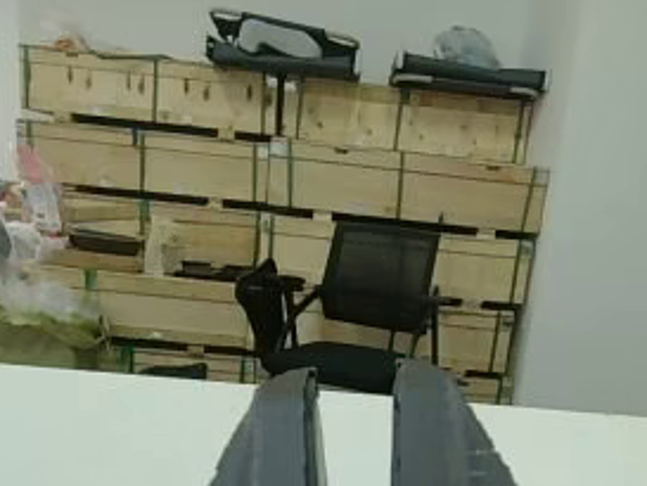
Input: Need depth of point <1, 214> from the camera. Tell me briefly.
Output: Point <1, 214> is at a depth of 2.70m.
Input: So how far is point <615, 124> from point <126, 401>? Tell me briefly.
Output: Going straight from point <615, 124> to point <126, 401> covers 2.34m.
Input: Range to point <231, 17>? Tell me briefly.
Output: In this image, the depth of point <231, 17> is roughly 2.87m.
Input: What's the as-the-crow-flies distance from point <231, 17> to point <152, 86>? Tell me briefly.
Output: Measured point to point, point <231, 17> and point <152, 86> are 0.38m apart.
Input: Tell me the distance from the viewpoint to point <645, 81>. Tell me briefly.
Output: The distance between the lens and point <645, 81> is 2.53m.
